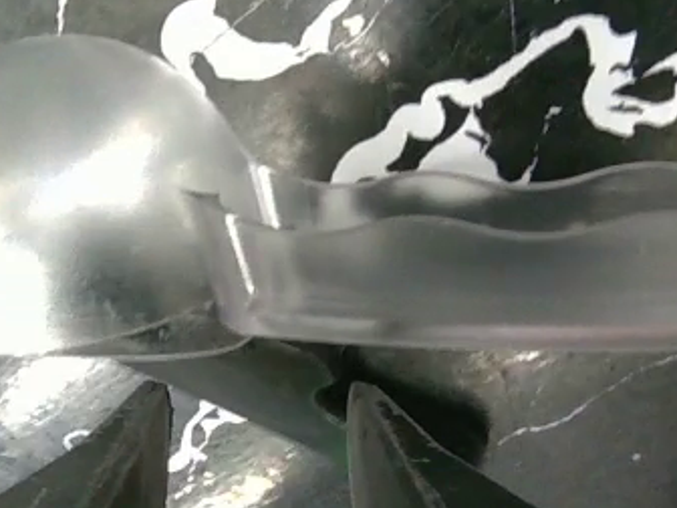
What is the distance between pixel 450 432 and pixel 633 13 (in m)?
0.087

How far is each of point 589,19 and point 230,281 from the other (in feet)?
0.218

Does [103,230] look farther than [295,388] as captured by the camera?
No

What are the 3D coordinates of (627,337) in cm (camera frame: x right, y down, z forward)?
(4.1, 1.2, 11.5)

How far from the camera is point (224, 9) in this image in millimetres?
139

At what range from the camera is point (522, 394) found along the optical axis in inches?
6.15

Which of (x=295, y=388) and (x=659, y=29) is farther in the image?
(x=295, y=388)

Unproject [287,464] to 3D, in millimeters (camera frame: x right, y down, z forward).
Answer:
(-12, 50, 184)

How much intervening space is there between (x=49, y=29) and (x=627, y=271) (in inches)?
4.45

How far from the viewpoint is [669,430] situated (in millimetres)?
150

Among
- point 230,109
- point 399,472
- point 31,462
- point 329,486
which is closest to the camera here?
point 399,472

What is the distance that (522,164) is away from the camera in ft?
0.447

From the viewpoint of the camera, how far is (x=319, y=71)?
139 millimetres

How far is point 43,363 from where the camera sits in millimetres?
195

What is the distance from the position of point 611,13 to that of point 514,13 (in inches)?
0.55

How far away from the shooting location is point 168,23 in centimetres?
14.3

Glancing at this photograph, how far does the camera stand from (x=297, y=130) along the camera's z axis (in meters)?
0.145

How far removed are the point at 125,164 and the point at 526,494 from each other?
0.109 m

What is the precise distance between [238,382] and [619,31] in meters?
0.098

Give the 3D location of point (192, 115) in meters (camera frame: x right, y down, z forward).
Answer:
(-0.023, -0.021, 0.122)

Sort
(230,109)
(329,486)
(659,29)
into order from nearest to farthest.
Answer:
(659,29) < (230,109) < (329,486)

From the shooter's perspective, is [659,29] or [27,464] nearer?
[659,29]

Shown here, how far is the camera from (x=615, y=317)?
0.374 ft
